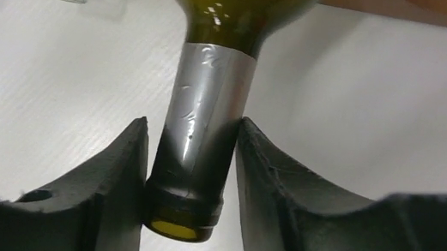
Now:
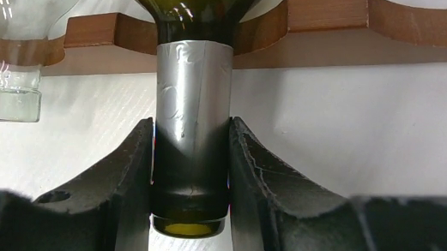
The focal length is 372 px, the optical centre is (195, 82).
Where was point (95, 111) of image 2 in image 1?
[130, 5]
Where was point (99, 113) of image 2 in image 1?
[134, 7]
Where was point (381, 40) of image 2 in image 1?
out of view
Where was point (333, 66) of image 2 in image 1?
[346, 10]
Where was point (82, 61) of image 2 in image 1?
out of view
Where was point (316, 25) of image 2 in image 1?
out of view
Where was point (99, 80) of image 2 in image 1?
out of view
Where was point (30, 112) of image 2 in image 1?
out of view
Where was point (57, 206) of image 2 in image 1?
on the gripper
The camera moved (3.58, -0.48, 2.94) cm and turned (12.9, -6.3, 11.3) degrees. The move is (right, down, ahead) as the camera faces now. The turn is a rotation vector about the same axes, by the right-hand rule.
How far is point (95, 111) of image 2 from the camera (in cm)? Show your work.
Match in image 1: (130, 5)
Lens distortion: small
Corrected for the turn = (130, 5) rotated by (-12.9, 6.3, -11.3) degrees = (167, 100)
Shift in x = 167 − 95 = 72 px
Pixels from centre = 167 − 195 = -28 px
Depth = (focal length × move right − pixels from centre × move ahead) ÷ shift = (372 × 3.58 − (-28) × 2.94) ÷ 72 = (1331.76 − (-82.32)) ÷ 72 = 1414.08 ÷ 72 = 19.6 cm
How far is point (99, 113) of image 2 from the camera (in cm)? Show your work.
Match in image 1: (134, 7)
Lens distortion: small
Corrected for the turn = (134, 7) rotated by (-12.9, 6.3, -11.3) degrees = (171, 101)
Shift in x = 171 − 99 = 72 px
Pixels from centre = 171 − 195 = -24 px
Depth = (focal length × move right − pixels from centre × move ahead) ÷ shift = (372 × 3.58 − (-24) × 2.94) ÷ 72 = (1331.76 − (-70.56)) ÷ 72 = 1402.32 ÷ 72 = 19.5 cm
